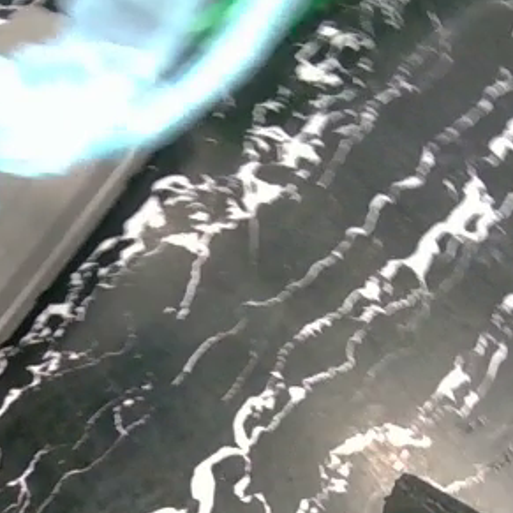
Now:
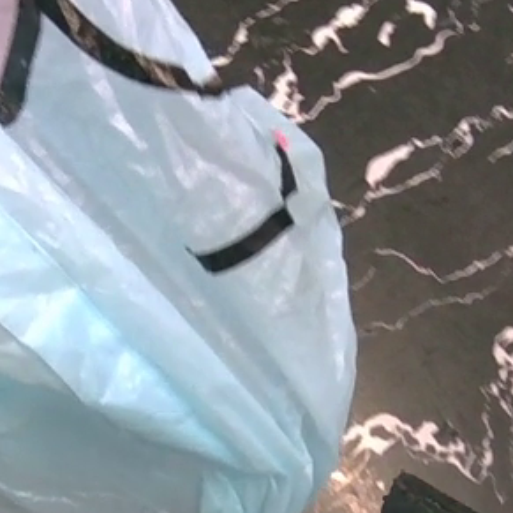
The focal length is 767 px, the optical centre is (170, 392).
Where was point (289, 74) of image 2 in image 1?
[476, 181]
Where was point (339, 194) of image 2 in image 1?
out of view
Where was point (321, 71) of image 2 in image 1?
[505, 175]
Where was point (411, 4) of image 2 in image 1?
out of view
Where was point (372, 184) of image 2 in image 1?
out of view
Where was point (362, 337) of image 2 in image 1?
out of view
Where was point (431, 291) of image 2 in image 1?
out of view
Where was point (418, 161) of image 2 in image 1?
out of view
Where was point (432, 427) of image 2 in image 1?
out of view
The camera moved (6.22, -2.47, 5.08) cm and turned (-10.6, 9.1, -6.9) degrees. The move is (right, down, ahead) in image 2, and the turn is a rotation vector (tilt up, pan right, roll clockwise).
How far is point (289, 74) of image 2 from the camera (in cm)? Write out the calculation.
In image 1: (476, 181)
Lens distortion: small
Without the rotation = (476, 181) rotated by (10.6, -9.1, 6.9) degrees = (389, 67)
Parallax in x = 389 - 289 = 100 px
Pixels from centre = 389 - 170 = 219 px
Depth = (focal length · move right - pixels from centre · move ahead) / parallax = (767 · 6.22 - 219 · 5.08) / 100 = (4770.74 - 1112.52) / 100 = 3658.22 / 100 = 36.6 cm
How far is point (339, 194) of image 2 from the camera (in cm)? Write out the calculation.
In image 1: out of view, so can't triangulate
Depth ≈ 35.5 cm
